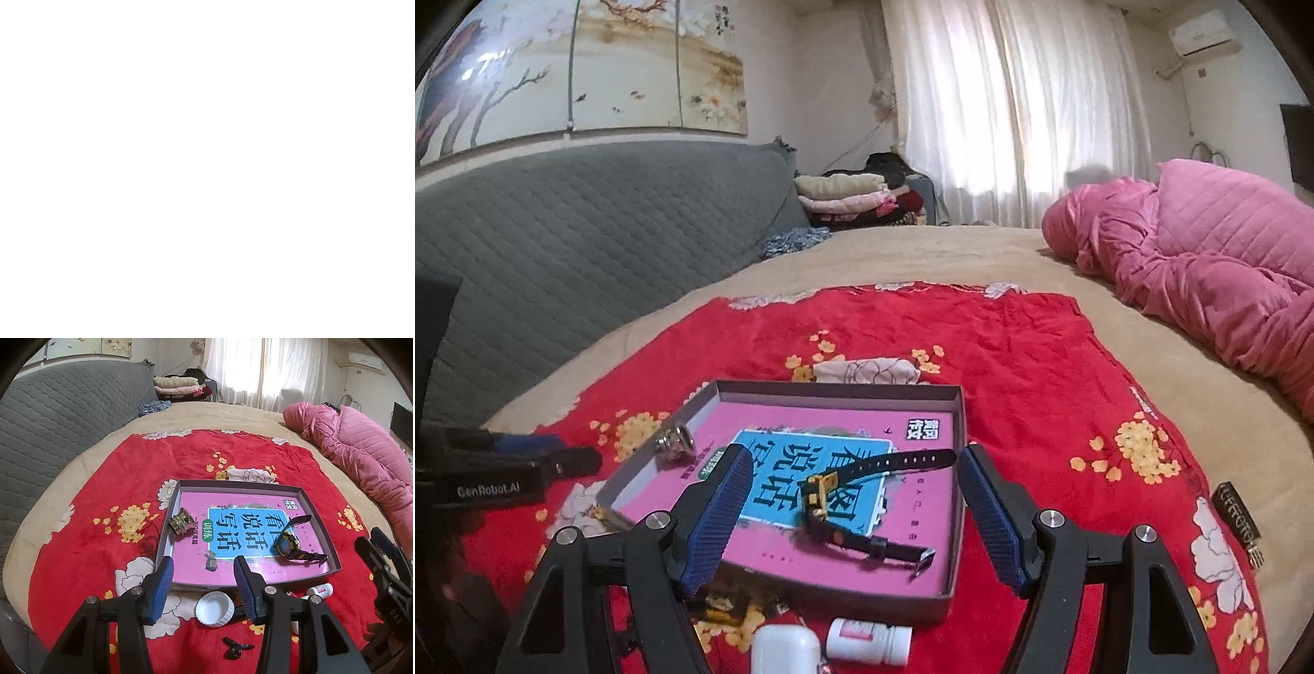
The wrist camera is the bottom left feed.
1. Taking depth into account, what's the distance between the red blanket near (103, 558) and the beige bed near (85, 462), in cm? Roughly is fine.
48
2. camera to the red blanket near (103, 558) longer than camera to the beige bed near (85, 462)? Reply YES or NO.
NO
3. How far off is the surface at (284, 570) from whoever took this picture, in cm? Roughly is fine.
23
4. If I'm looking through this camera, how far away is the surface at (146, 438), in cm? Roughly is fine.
56
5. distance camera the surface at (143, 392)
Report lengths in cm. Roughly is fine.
102
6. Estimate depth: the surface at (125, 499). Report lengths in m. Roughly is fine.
0.32
